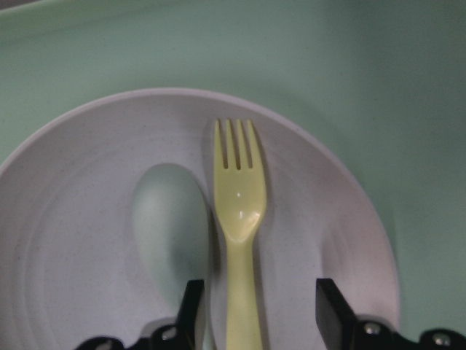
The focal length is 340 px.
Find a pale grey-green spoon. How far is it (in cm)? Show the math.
Position in the image: (171, 218)
Edge pixels: (136, 240), (209, 233)
Size in the image = sqrt((209 - 136)**2 + (240 - 233)**2) = 73 px
Real size ~ 3.6 cm
Depth = focal length * real size / size in the image = 340 * 3.6 / 73 = 16.8 cm
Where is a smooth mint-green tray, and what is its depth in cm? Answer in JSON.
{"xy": [364, 79], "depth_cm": 16.5}
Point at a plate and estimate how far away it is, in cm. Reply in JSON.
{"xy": [73, 240], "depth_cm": 16.8}
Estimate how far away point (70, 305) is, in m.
0.172
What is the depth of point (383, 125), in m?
0.167
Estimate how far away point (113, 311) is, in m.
0.174
